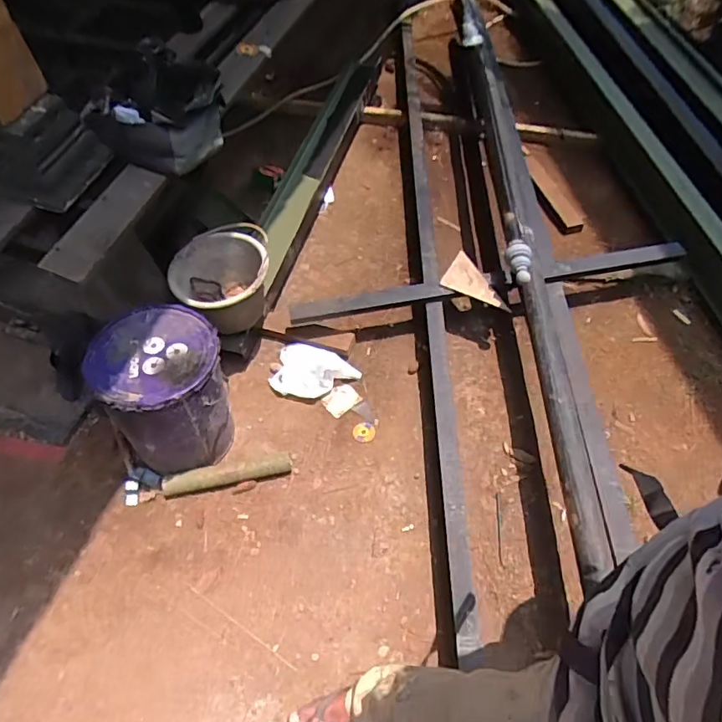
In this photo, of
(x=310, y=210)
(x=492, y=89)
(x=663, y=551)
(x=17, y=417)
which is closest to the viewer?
(x=663, y=551)

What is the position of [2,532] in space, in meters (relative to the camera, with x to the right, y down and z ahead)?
(-0.944, 0.452, 1.379)

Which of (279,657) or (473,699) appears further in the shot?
(279,657)

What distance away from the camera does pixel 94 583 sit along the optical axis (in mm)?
1291

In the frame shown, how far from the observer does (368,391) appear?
157.5cm

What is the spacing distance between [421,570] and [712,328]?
1245 millimetres

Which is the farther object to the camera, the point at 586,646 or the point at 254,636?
the point at 254,636

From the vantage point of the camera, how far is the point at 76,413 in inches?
60.21

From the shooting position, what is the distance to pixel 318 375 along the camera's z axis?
1.52 metres

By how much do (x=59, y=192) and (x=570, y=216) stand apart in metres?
1.78

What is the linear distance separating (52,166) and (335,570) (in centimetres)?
110.3

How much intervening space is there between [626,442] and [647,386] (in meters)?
0.23

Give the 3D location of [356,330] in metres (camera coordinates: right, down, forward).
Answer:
(-0.014, -0.102, 1.741)

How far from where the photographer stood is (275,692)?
114.4 cm

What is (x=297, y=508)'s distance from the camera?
138.2 centimetres

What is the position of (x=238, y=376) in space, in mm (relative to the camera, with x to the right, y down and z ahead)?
(-383, 46, 1619)

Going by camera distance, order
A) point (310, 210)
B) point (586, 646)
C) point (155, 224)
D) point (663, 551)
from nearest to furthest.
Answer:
point (663, 551), point (586, 646), point (155, 224), point (310, 210)

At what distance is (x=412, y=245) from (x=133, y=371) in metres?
1.08

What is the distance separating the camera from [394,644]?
1189 mm

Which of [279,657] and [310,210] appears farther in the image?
[310,210]

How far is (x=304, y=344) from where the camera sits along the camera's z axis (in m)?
1.64

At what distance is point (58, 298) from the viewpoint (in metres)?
1.54

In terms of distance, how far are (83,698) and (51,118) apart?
4.061ft
